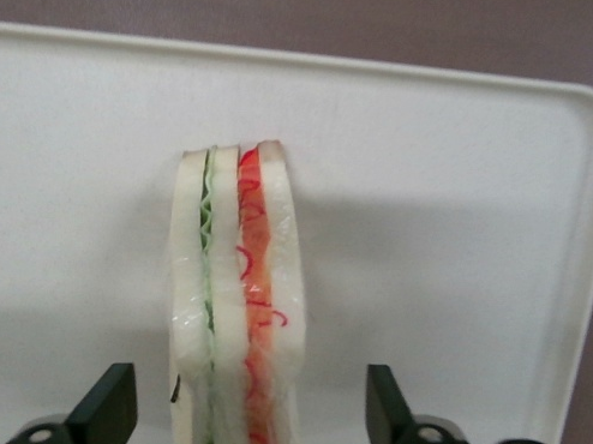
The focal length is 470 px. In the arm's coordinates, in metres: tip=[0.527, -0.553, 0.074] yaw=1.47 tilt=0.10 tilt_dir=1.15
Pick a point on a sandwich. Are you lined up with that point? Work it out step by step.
Sandwich: pixel (238, 318)
Spot straight below the gripper: (254, 377)
Offset right in the image ≈ -0.004 m
Offset up in the image ≈ 0.023 m
Image right, in the arm's axes = (cos(yaw), sin(yaw)) = (cos(1.47), sin(1.47)) = (0.101, 0.995)
Image up, in the arm's axes = (-sin(yaw), cos(yaw)) = (-0.995, 0.101)
Move = offset right × image right + offset up × image up = -0.004 × (0.101, 0.995) + 0.023 × (-0.995, 0.101) = (-0.023, -0.002) m
Goal = tip + move = (0.527, -0.553) + (-0.023, -0.002) = (0.504, -0.555) m
Length of the move = √((-0.023)² + (-0.002)²) = 0.023 m
Lined up (within 0.02 m)? 0.023 ≥ 0.02, so no
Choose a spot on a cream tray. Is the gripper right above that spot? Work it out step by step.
Cream tray: pixel (46, 174)
Spot straight below the gripper: (254, 377)
Offset right in the image ≈ -0.091 m
Offset up in the image ≈ 0.066 m
Image right, in the arm's axes = (cos(yaw), sin(yaw)) = (cos(1.47), sin(1.47)) = (0.101, 0.995)
Image up, in the arm's axes = (-sin(yaw), cos(yaw)) = (-0.995, 0.101)
Move = offset right × image right + offset up × image up = -0.091 × (0.101, 0.995) + 0.066 × (-0.995, 0.101) = (-0.075, -0.084) m
Goal = tip + move = (0.527, -0.553) + (-0.075, -0.084) = (0.452, -0.637) m
Length of the move = √((-0.075)² + (-0.084)²) = 0.113 m
Lined up (within 0.02 m)? 0.113 ≥ 0.02, so no
